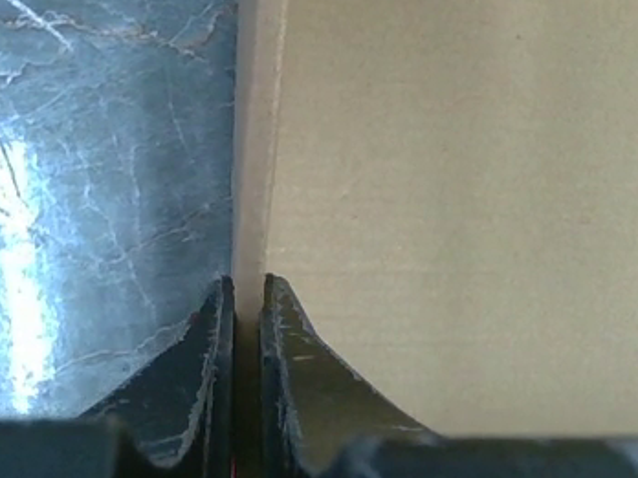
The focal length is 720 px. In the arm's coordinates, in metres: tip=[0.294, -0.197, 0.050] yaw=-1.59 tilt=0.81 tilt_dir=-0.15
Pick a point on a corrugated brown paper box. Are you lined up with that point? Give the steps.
Corrugated brown paper box: pixel (534, 112)
Where the gripper would land if lowered vertically: (232, 266)
Gap right in the picture: about 0.079 m
Gap up in the picture: about 0.040 m
Picture right, in the arm's axes = (cos(yaw), sin(yaw)) = (cos(-1.59), sin(-1.59)) = (-0.019, -1.000)
Picture up, in the arm's axes = (-sin(yaw), cos(yaw)) = (1.000, -0.019)
Move = gap right * picture right + gap up * picture up = 0.079 * (-0.019, -1.000) + 0.040 * (1.000, -0.019) = (0.038, -0.080) m
New position = tip + move = (0.294, -0.197) + (0.038, -0.080) = (0.332, -0.277) m
Length of the move = sqrt(0.038^2 + (-0.080)^2) = 0.089 m
Lined up (within 0.02 m)? 0.089 >= 0.02, so no
